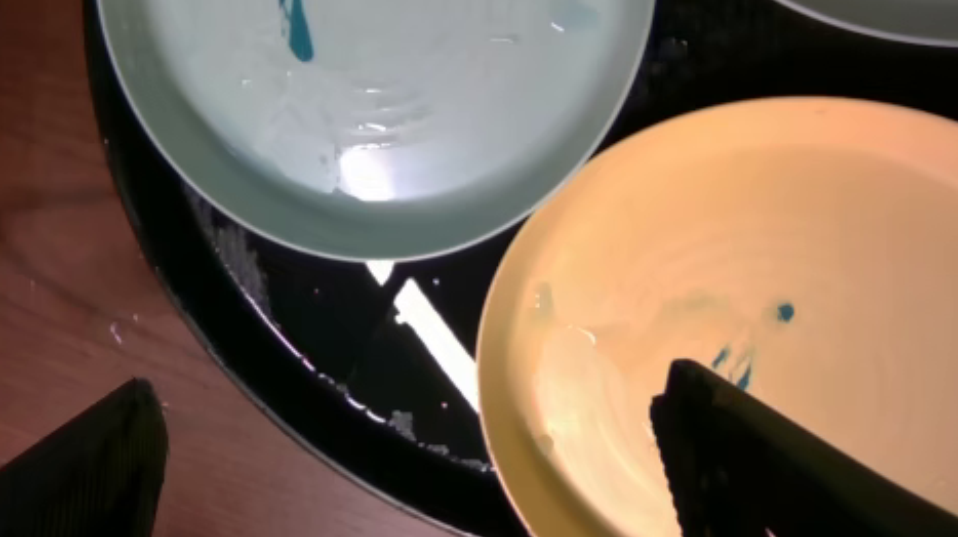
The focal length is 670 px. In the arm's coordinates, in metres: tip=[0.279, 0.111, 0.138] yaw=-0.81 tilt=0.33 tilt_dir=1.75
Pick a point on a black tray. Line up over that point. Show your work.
Black tray: at (288, 314)
Where the gripper would land: (509, 192)
Error right in the image: about -0.089 m
Error up in the image: about -0.063 m
Image right, in the arm's axes = (cos(yaw), sin(yaw)) = (cos(-0.81), sin(-0.81)) = (0.689, -0.724)
Image up, in the arm's axes = (-sin(yaw), cos(yaw)) = (0.724, 0.689)
Move = error right * image right + error up * image up = -0.089 * (0.689, -0.724) + (-0.063) * (0.724, 0.689) = (-0.107, 0.021) m
Target = tip + move = (0.279, 0.111) + (-0.107, 0.021) = (0.172, 0.132) m
Distance to move = sqrt((-0.107)^2 + 0.021^2) = 0.109 m
Lined up already (within 0.02 m)? 0.109 >= 0.02, so no
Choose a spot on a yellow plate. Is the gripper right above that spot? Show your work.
Yellow plate: at (803, 242)
Where the gripper would land: (509, 192)
Error right in the image: about 0.089 m
Error up in the image: about -0.011 m
Image right, in the arm's axes = (cos(yaw), sin(yaw)) = (cos(-0.81), sin(-0.81)) = (0.689, -0.724)
Image up, in the arm's axes = (-sin(yaw), cos(yaw)) = (0.724, 0.689)
Move = error right * image right + error up * image up = 0.089 * (0.689, -0.724) + (-0.011) * (0.724, 0.689) = (0.053, -0.072) m
Target = tip + move = (0.279, 0.111) + (0.053, -0.072) = (0.332, 0.039) m
Distance to move = sqrt(0.053^2 + (-0.072)^2) = 0.089 m
Lined up (within 0.02 m)? 0.089 >= 0.02, so no
